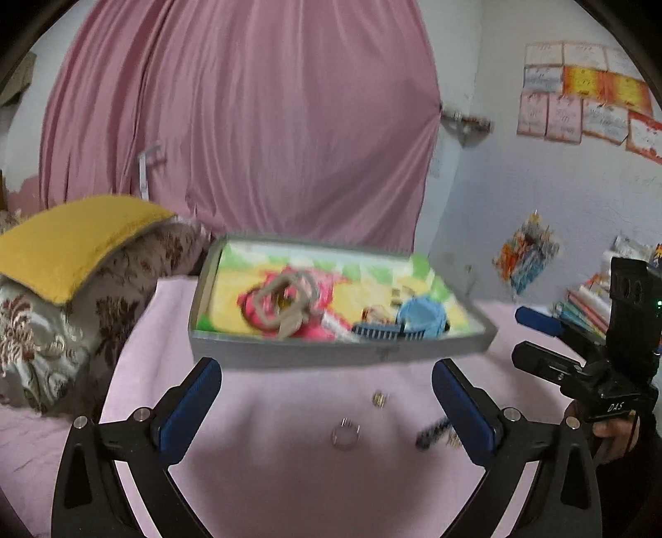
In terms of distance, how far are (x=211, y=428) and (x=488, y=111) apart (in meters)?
1.78

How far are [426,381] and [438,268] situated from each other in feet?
4.76

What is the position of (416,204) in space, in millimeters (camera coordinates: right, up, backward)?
(528, 497, -1389)

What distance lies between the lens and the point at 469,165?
48.85 inches

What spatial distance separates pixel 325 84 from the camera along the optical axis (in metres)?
0.94

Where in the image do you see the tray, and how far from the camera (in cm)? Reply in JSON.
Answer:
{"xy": [332, 351], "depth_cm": 20.2}

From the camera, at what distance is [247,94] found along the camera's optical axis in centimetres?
91.4

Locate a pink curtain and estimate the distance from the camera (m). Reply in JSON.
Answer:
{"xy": [248, 124], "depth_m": 0.998}

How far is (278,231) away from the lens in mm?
1321

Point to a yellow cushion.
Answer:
(70, 245)

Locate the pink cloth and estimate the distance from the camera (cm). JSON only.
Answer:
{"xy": [289, 476], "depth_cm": 12.6}

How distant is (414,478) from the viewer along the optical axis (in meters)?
0.14

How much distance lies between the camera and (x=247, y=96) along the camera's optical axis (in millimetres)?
918

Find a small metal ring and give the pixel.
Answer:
(346, 433)

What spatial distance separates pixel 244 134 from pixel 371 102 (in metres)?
0.66

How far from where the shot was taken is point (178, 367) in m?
0.18

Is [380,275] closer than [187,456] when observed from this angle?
No

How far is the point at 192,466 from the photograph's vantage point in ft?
0.37

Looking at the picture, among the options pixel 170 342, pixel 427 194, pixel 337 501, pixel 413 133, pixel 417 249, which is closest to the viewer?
pixel 337 501

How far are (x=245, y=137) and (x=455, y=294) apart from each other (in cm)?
116.1

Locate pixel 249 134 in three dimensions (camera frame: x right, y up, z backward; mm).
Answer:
(-377, 743, -1028)

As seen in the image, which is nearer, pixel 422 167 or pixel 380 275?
pixel 380 275
